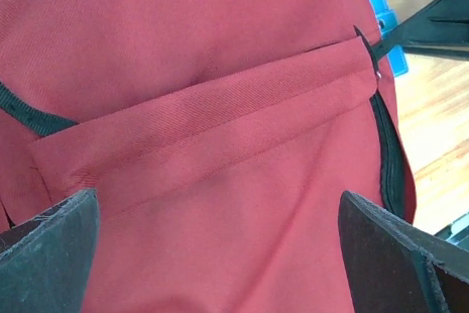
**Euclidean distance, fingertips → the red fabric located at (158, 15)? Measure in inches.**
about 4.8 in

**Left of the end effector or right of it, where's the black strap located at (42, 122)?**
left

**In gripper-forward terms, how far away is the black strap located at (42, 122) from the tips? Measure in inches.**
about 1.8 in

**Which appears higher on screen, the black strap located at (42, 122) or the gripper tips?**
the black strap located at (42, 122)

